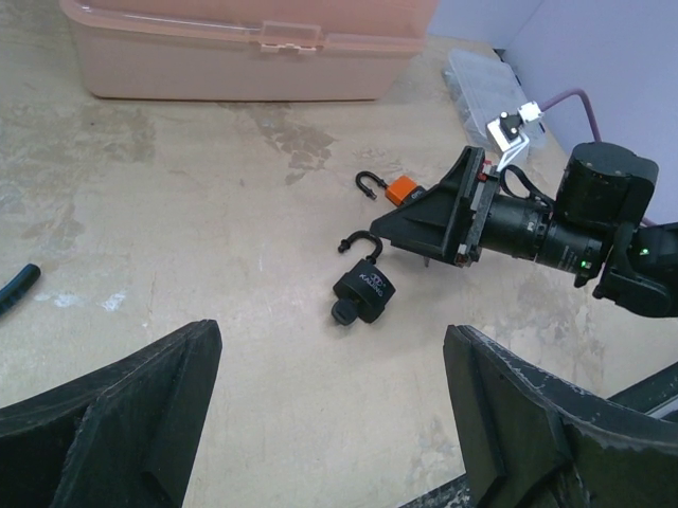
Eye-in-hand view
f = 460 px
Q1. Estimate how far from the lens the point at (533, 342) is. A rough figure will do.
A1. It's roughly 0.56 m from the lens.

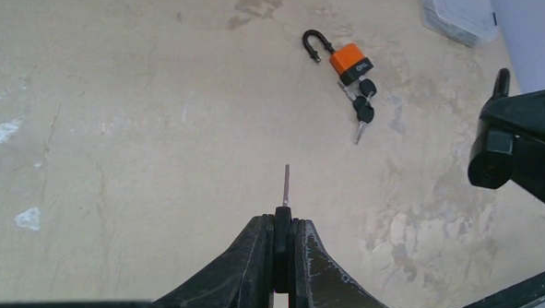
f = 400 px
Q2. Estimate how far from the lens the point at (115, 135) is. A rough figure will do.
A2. It's roughly 0.35 m from the lens.

